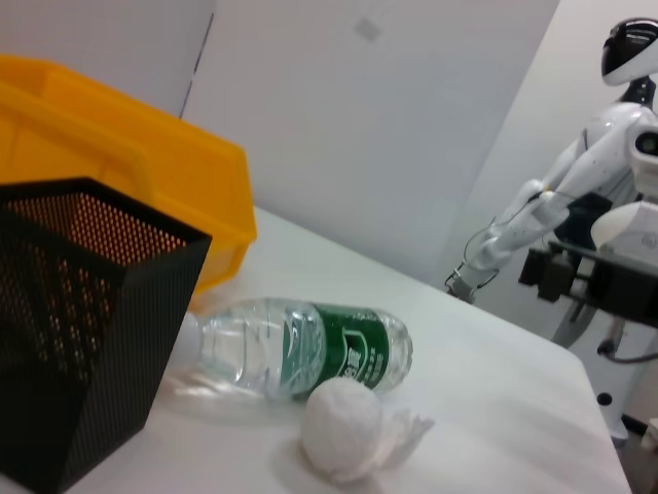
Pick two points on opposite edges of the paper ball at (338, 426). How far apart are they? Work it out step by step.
Physical size ≈ 5.5 cm
Edge pixels: (304, 409), (394, 456)
Size in the image = √((394 - 304)² + (456 - 409)²) = 102 px
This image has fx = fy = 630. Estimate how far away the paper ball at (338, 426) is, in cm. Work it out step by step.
Depth = focal length · physical size / size in the image = 630 · 5.5 / 102 = 34.0 cm
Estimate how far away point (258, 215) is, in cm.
81.7
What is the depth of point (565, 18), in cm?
244.3
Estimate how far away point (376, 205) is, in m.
0.849
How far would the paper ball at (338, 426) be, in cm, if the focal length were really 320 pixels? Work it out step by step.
Depth = focal length · physical size / size in the image = 320 · 5.5 / 102 = 17.3 cm
